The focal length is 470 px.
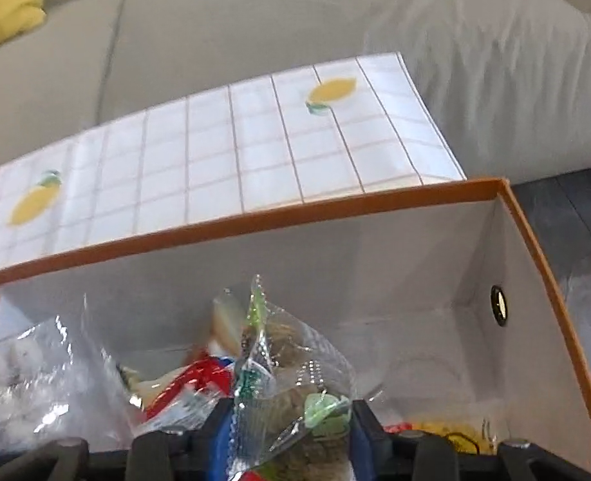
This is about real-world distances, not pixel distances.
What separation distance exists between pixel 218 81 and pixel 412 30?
252mm

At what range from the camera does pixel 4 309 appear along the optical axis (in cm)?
25.4

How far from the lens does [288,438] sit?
0.12 m

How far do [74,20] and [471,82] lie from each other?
2.379ft

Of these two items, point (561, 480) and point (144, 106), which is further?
point (144, 106)

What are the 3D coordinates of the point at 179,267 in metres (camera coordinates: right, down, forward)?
(-0.062, 0.014, 0.251)

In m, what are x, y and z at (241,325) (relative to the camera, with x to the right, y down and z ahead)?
(-0.030, 0.047, 0.267)

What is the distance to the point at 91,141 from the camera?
518 mm

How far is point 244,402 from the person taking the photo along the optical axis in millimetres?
128

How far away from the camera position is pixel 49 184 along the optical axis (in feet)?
1.59

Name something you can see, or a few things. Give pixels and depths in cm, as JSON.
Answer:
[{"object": "box", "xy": [526, 345], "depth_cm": 21.6}, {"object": "bag", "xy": [302, 411], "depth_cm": 12.5}]

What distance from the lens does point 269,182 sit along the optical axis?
414 millimetres

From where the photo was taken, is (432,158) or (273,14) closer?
(432,158)

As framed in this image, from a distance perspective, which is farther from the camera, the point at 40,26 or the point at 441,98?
the point at 40,26

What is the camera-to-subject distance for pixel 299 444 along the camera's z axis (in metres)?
0.12

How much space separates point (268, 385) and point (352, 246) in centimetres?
13.2

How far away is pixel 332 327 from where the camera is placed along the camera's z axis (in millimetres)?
309

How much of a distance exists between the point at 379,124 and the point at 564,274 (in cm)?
51.5
